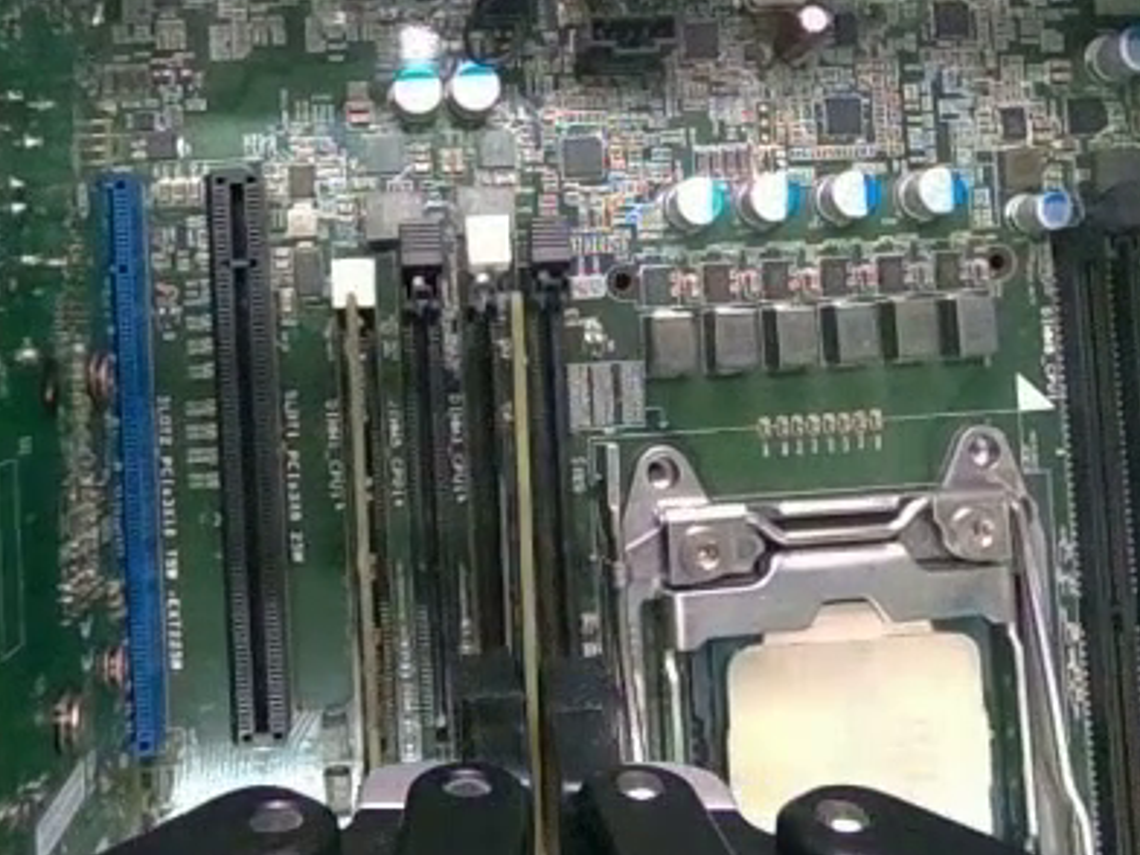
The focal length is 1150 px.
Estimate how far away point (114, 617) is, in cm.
16.7
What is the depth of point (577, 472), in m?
0.191
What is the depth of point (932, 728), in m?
0.186
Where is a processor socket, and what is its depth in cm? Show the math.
Position in the image: (853, 673)
Edge pixels: (624, 667), (1056, 647)
Span in pixels = √((1056 - 624)² + (667 - 647)²) = 432 px
Actual span ≈ 7.3 cm
Depth = focal length × actual span / span in pixels = 1150 × 7.3 / 432 = 19.4 cm
